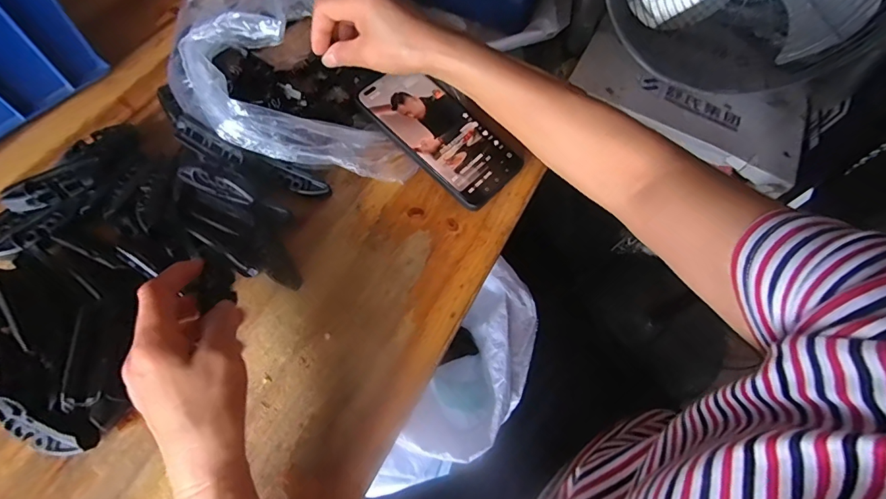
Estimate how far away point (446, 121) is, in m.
0.417
